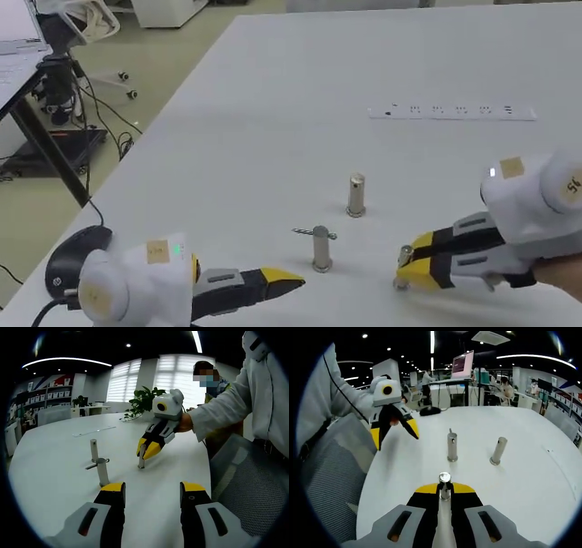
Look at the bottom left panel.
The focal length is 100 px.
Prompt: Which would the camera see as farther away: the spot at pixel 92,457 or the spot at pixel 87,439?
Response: The spot at pixel 87,439

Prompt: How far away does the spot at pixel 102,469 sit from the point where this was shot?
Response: Approx. 15.2 centimetres

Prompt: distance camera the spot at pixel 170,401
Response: Approx. 21.4 centimetres

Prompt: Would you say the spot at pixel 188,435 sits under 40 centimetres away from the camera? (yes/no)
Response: No

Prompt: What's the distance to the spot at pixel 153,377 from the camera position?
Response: Approx. 238.2 centimetres

